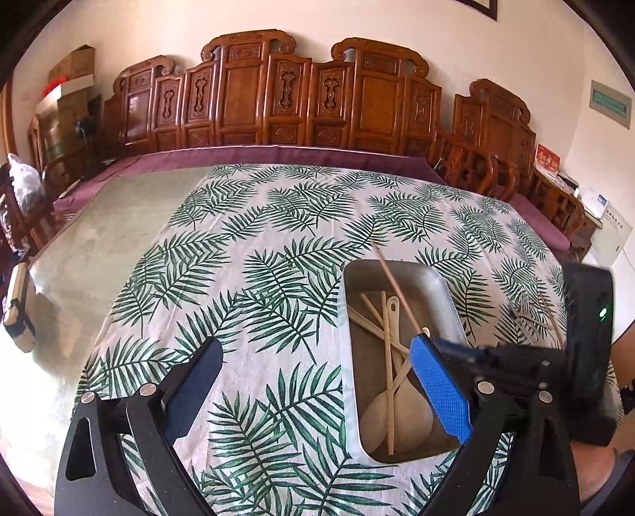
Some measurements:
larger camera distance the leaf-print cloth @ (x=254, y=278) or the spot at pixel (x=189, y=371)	The leaf-print cloth @ (x=254, y=278).
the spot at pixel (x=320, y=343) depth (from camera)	25 cm.
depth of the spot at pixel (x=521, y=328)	27 cm.
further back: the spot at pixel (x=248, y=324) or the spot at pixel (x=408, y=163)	The spot at pixel (x=408, y=163).
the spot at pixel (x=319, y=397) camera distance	21 cm.
